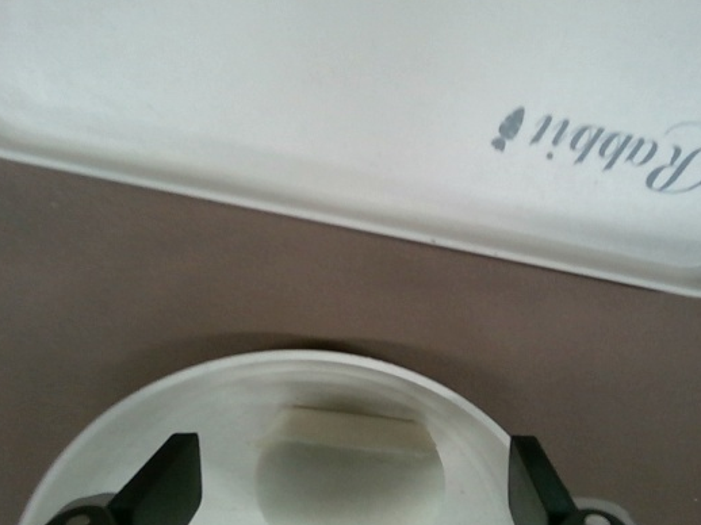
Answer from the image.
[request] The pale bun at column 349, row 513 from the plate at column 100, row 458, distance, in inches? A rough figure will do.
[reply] I get 3 in.
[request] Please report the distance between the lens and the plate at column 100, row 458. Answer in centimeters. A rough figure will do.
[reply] 18 cm or so.
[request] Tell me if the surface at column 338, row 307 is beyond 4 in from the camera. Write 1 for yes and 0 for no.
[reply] 1
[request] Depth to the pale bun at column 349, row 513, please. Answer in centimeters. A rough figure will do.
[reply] Maybe 18 cm.
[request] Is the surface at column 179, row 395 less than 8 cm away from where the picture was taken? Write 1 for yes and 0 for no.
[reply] 0
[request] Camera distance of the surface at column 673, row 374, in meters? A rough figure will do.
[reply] Roughly 0.20 m from the viewpoint.
